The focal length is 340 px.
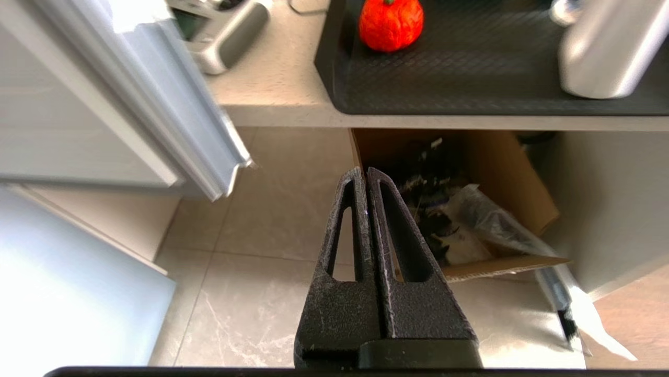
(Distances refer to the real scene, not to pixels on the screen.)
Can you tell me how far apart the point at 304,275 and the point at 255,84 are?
848mm

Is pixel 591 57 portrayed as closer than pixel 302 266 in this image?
Yes

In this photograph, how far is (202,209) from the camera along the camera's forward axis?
1.385 metres

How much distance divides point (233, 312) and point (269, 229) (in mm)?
321

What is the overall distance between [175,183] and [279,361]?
2.771 feet

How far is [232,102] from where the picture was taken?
0.440 meters

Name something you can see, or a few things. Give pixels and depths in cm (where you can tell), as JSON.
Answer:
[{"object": "fridge door", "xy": [172, 110]}, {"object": "orange fruit", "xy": [390, 23], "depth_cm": 41.4}, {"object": "steel container", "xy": [606, 50], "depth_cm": 31.5}, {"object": "cardboard box", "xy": [502, 173]}]

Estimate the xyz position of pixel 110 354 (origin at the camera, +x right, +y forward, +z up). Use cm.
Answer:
(-60.8, 91.3, -44.7)

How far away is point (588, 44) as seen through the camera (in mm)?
324

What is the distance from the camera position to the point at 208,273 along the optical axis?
123.7 cm

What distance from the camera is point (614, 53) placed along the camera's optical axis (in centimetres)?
31.3

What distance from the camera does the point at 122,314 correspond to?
0.952 meters

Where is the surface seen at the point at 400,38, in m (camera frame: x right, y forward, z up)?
(0.082, 0.421, 0.188)

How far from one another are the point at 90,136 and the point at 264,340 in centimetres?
92.8

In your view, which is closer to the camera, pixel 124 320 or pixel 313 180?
pixel 124 320

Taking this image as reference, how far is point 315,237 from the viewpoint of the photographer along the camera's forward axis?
4.096ft

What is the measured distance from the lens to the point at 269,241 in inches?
50.02

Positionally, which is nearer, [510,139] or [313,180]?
[510,139]
